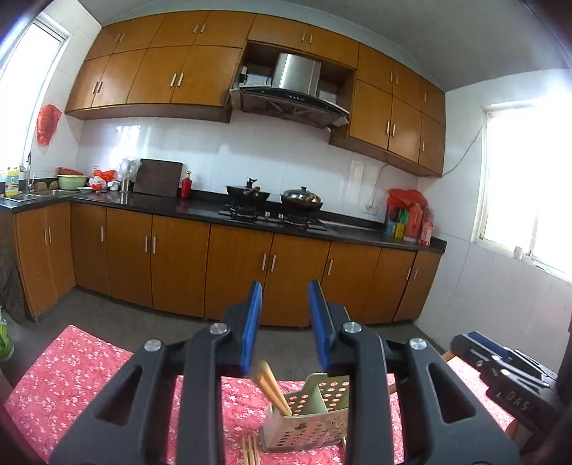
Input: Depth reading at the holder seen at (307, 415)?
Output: 0.18 meters
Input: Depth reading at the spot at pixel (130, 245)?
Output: 1.18 meters
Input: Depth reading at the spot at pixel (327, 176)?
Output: 1.91 meters
